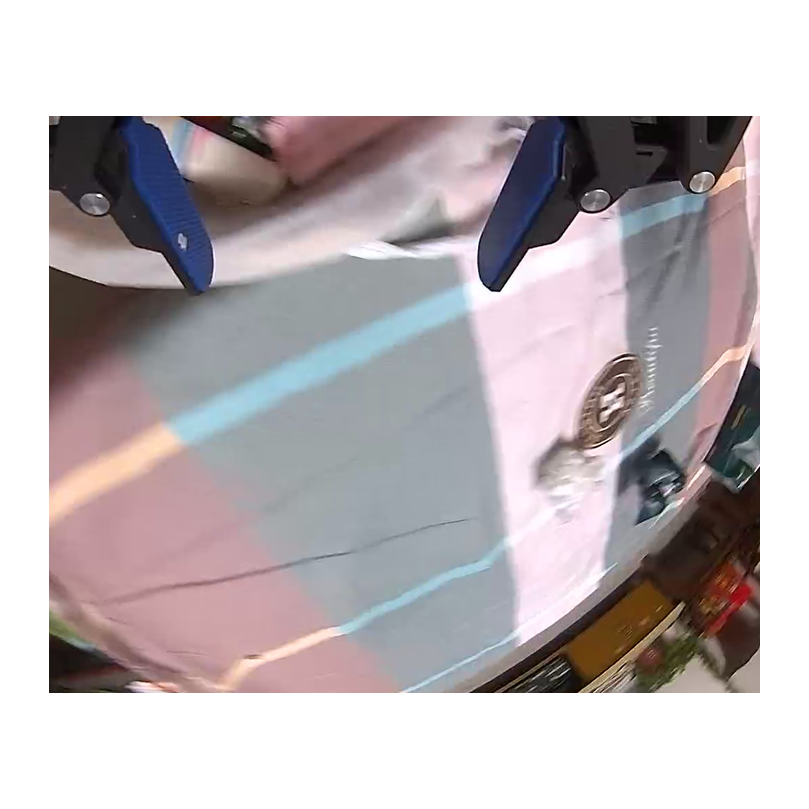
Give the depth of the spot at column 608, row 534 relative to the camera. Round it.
roughly 0.43 m
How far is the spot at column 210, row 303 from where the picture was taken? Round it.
roughly 0.16 m
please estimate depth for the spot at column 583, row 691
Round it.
roughly 1.67 m
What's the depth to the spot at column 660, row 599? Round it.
roughly 1.86 m
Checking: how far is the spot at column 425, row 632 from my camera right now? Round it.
roughly 0.35 m
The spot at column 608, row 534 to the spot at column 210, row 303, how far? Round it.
roughly 0.46 m
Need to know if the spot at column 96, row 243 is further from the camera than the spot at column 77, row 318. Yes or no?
no
